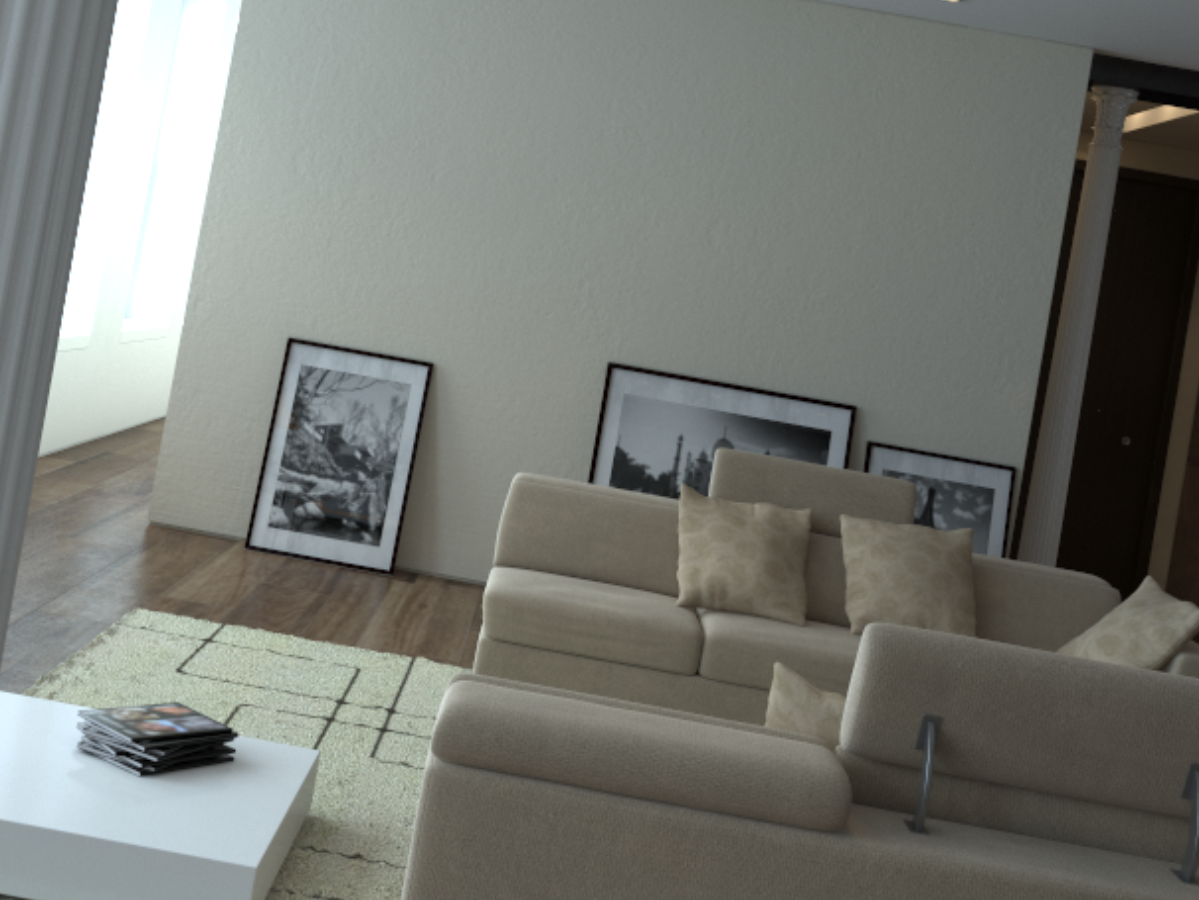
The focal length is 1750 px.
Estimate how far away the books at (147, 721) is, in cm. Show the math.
Opposite edges: (79, 716), (235, 734)
True size ≈ 38.0 cm
Apparent size = √((235 − 79)² + (734 − 716)²) = 157 px
Depth = focal length × true size ÷ apparent size = 1750 × 38.0 ÷ 157 = 423.6 cm
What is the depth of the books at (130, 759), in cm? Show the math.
Opposite edges: (80, 738), (173, 770)
True size ≈ 23.7 cm
Apparent size = √((173 − 80)² + (770 − 738)²) = 98 px
Depth = focal length × true size ÷ apparent size = 1750 × 23.7 ÷ 98 = 423.2 cm
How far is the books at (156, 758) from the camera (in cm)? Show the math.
Opposite edges: (79, 748), (234, 758)
True size ≈ 37.2 cm
Apparent size = √((234 − 79)² + (758 − 748)²) = 155 px
Depth = focal length × true size ÷ apparent size = 1750 × 37.2 ÷ 155 = 420.0 cm
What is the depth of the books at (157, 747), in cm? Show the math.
Opposite edges: (77, 728), (236, 735)
True size ≈ 38.2 cm
Apparent size = √((236 − 77)² + (735 − 728)²) = 159 px
Depth = focal length × true size ÷ apparent size = 1750 × 38.2 ÷ 159 = 420.4 cm
